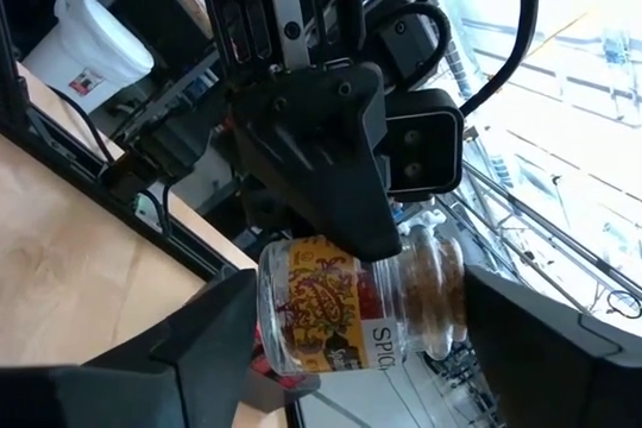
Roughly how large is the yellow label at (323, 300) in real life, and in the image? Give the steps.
Physical size ≈ 3.7 cm
Opposite edges: (318, 236), (329, 370)
Size in the image = √((329 − 318)² + (370 − 236)²) = 134 px
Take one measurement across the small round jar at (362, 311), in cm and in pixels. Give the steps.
Physical size ≈ 3.0 cm
Opposite edges: (358, 259), (367, 368)
Size in the image = √((367 − 358)² + (368 − 259)²) = 109 px
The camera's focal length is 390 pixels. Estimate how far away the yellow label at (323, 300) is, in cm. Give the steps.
Depth = focal length × physical size ÷ size in the image = 390 × 3.7 ÷ 134 = 10.8 cm
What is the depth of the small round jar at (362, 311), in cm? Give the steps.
Depth = focal length × physical size ÷ size in the image = 390 × 3.0 ÷ 109 = 10.7 cm
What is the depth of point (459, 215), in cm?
532.3
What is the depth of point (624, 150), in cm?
362.4
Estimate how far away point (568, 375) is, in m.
0.061
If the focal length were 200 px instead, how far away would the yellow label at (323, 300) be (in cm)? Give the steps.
Depth = focal length × physical size ÷ size in the image = 200 × 3.7 ÷ 134 = 5.5 cm
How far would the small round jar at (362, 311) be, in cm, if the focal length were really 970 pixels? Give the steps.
Depth = focal length × physical size ÷ size in the image = 970 × 3.0 ÷ 109 = 26.7 cm
